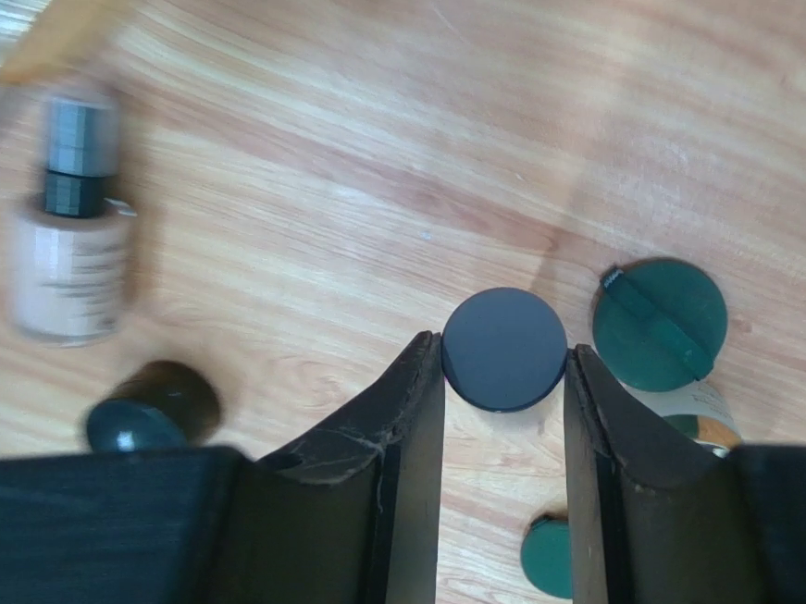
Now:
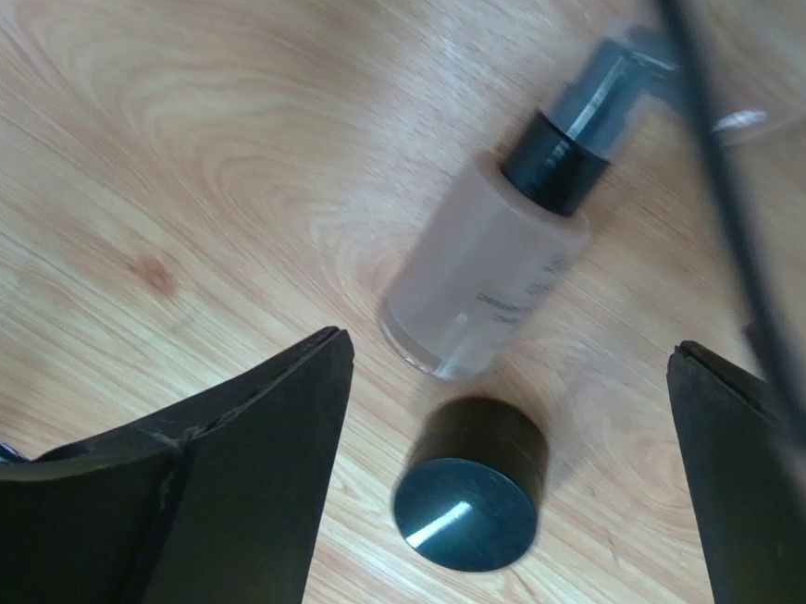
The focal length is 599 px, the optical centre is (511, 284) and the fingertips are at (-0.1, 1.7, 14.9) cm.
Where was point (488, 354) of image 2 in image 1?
[86, 322]
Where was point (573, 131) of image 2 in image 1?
[65, 168]
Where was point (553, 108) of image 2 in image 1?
[46, 159]
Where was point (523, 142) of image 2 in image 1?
[45, 186]
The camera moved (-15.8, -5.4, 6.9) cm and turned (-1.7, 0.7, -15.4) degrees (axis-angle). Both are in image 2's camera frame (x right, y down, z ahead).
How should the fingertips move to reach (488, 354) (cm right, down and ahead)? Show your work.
Match in image 1: (86, 322)
Lens distortion: small
Corrected for the turn = (86, 322) rotated by (1.7, -0.7, 15.4) degrees = (82, 188)
Shift in x = 82 − 488 = -406 px
Pixels from centre = 82 − 511 = -429 px
Depth = (focal length × move right − pixels from centre × move ahead) ÷ shift = (599 × (-15.8) − (-429) × 6.9) ÷ (-406) = (-9464.2 − (-2960.1)) ÷ (-406) = -6504.1 ÷ (-406) = 16.0 cm
Right of the camera = (x − centre x) × depth ÷ focal length = (488 − 511) × 16.0 ÷ 599 = -0.6 cm
Down from the camera = (y − centre y) × depth ÷ focal length = (354 − 284) × 16.0 ÷ 599 = 1.9 cm
Offset = (right, down, depth) − fingertips = (-0.6, 1.9, 16.0) − (-0.1, 1.7, 14.9) = (-0.5, 0.2, 1.1) cm
If I closed now, would that point be between the fingertips? maybe
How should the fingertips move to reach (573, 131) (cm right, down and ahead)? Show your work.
Match in image 1: (65, 168)
Lens distortion: small
Corrected for the turn = (65, 168) rotated by (1.7, -0.7, 15.4) degrees = (100, 31)
Shift in x = 100 − 573 = -473 px
Pixels from centre = 100 − 511 = -411 px
Depth = (focal length × move right − pixels from centre × move ahead) ÷ shift = (599 × (-15.8) − (-411) × 6.9) ÷ (-473) = (-9464.2 − (-2835.9)) ÷ (-473) = -6628.3 ÷ (-473) = 14.0 cm
Right of the camera = (x − centre x) × depth ÷ focal length = (573 − 511) × 14.0 ÷ 599 = 1.4 cm
Down from the camera = (y − centre y) × depth ÷ focal length = (131 − 284) × 14.0 ÷ 599 = -3.6 cm
Offset = (right, down, depth) − fingertips = (1.4, -3.6, 14.0) − (-0.1, 1.7, 14.9) = (1.5, -5.3, -0.9) cm
If I closed now, would that point be between the fingertips? no
